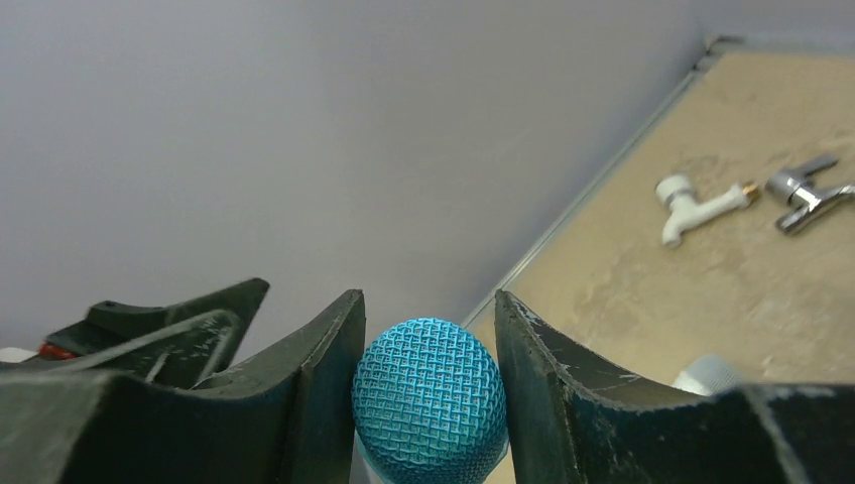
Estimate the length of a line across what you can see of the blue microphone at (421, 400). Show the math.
Physical span ≈ 3.9 cm
Endpoints: (352, 400), (505, 400)
Span in pixels = 505 − 352 = 153 px
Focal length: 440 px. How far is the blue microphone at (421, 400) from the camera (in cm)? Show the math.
Distance from the camera = focal length × physical span ÷ span in pixels = 440 × 3.9 ÷ 153 = 11.2 cm
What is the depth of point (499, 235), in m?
0.69
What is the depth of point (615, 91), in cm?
65.5
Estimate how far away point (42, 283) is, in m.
0.47
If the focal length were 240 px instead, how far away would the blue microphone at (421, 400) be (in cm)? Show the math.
Distance from the camera = focal length × physical span ÷ span in pixels = 240 × 3.9 ÷ 153 = 6.1 cm
